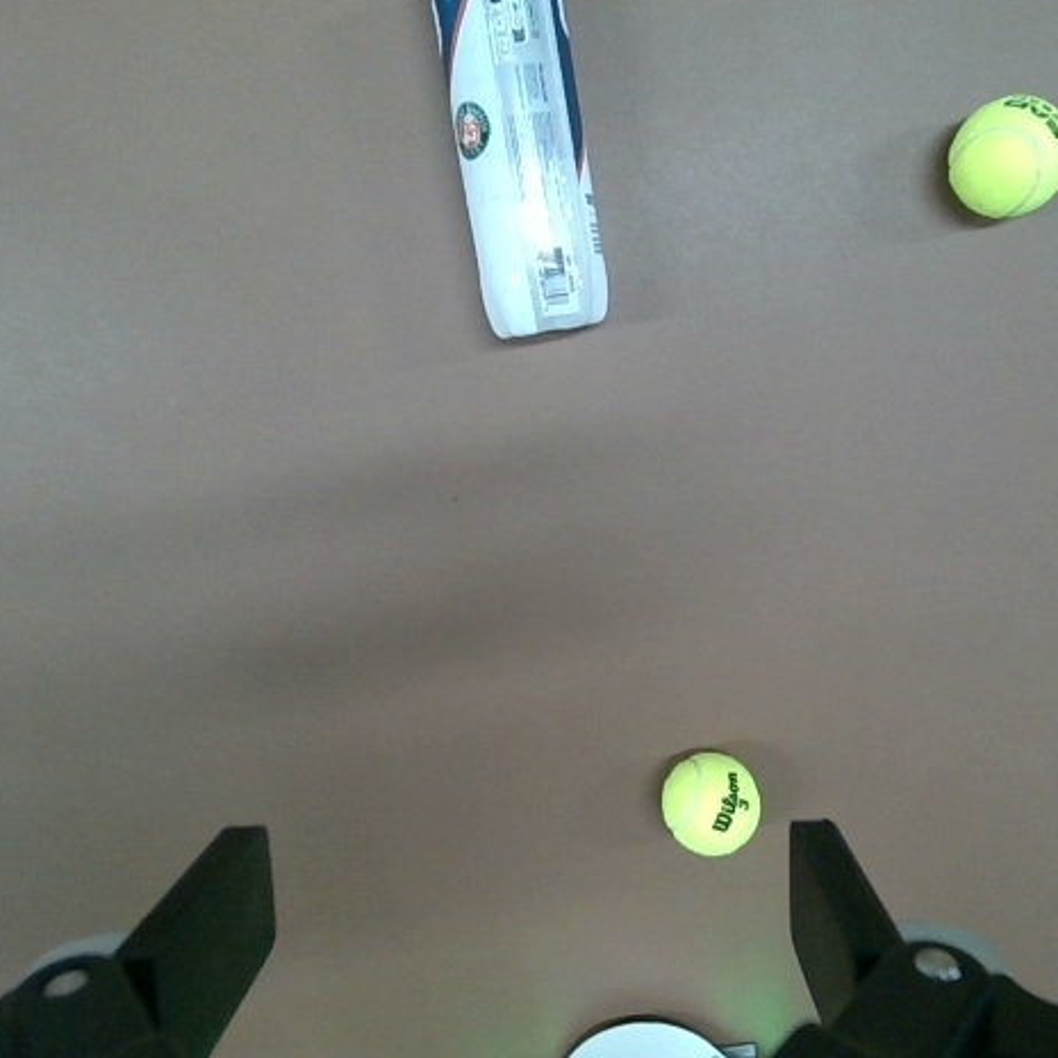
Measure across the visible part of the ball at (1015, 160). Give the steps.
True size ~ 6.5 cm
Edges: (971, 116), (1051, 196)
Size in pixels = sqrt((1051 - 971)**2 + (196 - 116)**2) = 113 px
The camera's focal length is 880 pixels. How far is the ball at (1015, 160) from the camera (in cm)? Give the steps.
Distance = focal length * true size / size in pixels = 880 * 6.5 / 113 = 50.6 cm
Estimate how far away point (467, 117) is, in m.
0.479
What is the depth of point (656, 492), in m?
0.595
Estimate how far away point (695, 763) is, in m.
0.613
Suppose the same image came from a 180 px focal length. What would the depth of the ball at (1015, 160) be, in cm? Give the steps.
Distance = focal length * true size / size in pixels = 180 * 6.5 / 113 = 10.4 cm
